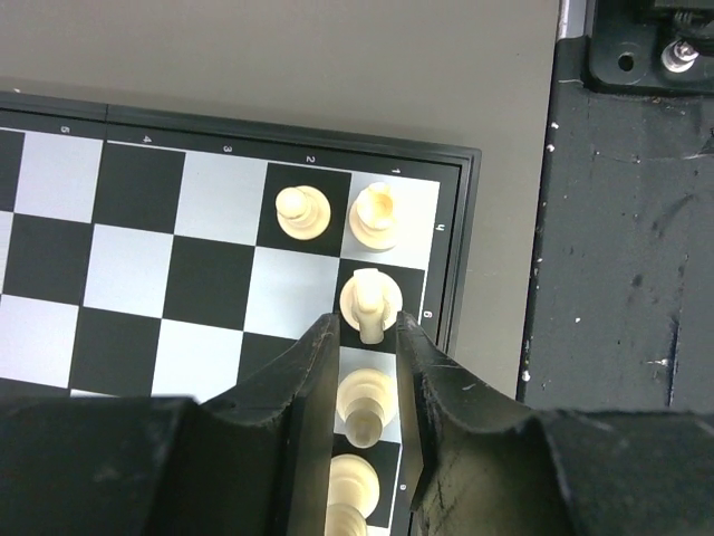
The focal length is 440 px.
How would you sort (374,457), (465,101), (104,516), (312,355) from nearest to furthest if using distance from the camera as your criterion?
(104,516) → (312,355) → (374,457) → (465,101)

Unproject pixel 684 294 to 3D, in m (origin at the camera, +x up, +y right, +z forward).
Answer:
(-0.011, 0.139, 0.187)

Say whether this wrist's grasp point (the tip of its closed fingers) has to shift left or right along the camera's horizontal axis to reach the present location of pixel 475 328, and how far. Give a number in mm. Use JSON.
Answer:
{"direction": "right", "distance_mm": 50}

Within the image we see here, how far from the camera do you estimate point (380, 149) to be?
0.176m

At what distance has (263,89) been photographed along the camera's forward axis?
20.2 centimetres

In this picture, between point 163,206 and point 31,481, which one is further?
point 163,206

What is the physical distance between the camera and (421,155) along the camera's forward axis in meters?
0.176

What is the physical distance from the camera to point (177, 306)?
0.181 meters

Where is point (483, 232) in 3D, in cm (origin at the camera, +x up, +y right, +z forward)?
(1.6, 5.4, 19.5)

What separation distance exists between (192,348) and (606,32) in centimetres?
22.2

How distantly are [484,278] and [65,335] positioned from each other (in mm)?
183

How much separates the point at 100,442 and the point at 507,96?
0.205 m

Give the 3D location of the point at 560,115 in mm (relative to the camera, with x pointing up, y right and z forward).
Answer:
(69, 89, 194)

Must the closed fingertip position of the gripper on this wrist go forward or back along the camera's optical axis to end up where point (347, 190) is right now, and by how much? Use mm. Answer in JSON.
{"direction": "forward", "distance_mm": 29}

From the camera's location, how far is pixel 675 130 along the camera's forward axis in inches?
7.43

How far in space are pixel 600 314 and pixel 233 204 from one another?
0.165m

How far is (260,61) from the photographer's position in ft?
0.662

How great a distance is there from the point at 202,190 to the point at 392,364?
4.19 inches

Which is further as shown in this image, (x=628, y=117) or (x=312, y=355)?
(x=628, y=117)

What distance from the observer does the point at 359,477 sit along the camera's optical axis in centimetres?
16.7

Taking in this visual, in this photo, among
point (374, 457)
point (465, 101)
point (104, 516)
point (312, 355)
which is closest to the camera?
point (104, 516)

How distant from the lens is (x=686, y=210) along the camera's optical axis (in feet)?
0.614

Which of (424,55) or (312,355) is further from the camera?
(424,55)

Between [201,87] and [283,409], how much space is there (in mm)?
183

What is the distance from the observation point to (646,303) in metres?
0.188

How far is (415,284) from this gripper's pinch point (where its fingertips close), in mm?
36

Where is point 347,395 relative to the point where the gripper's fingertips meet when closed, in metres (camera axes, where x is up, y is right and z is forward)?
(-0.028, -0.007, 0.014)
